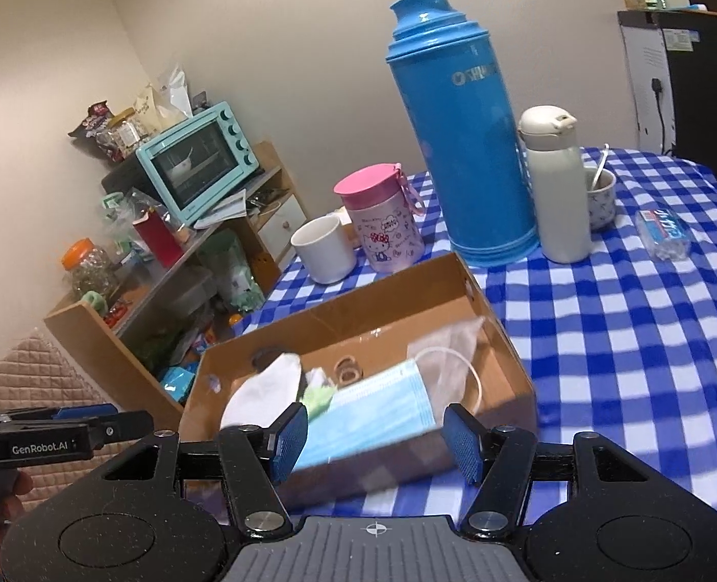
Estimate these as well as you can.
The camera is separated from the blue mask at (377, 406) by 32.1 centimeters.
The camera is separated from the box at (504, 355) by 30.0 centimeters.
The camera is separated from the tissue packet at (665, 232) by 34.6 centimeters.
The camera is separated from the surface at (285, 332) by 46.0 centimeters.
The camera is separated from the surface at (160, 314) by 112.4 centimeters.
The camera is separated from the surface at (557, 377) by 30.9 centimeters.
